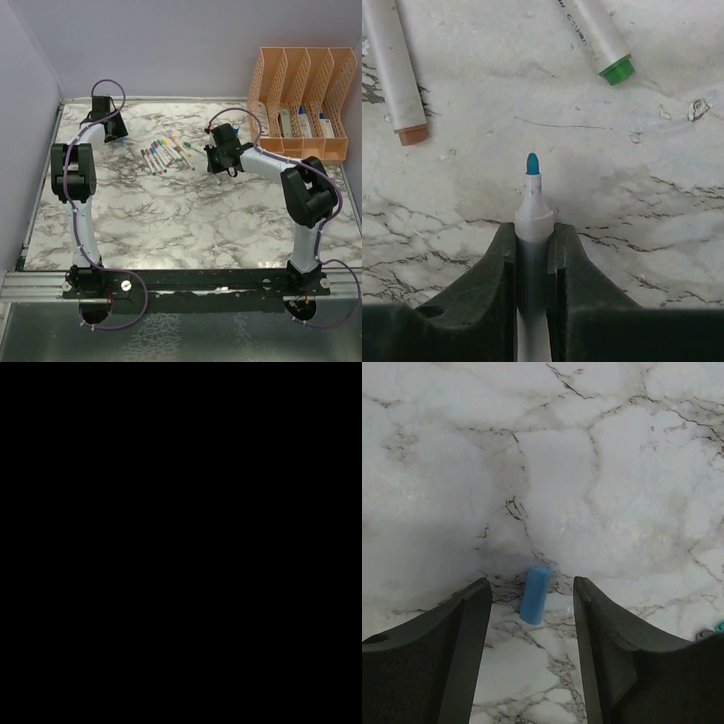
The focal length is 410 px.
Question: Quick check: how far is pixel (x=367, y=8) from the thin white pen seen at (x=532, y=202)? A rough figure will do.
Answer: Best guess: 92 millimeters.

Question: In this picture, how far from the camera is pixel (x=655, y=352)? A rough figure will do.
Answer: It's 32 millimeters away.

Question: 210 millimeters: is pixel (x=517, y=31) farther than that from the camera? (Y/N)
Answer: N

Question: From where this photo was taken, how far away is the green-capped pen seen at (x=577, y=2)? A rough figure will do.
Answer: That's 139 millimeters.

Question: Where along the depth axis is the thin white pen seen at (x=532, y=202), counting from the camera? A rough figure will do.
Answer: I'd say 130 millimeters.

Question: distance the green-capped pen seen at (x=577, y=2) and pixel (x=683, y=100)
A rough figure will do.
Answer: About 52 millimeters, straight-line.

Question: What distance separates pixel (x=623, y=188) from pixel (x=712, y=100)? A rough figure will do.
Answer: I get 46 millimeters.

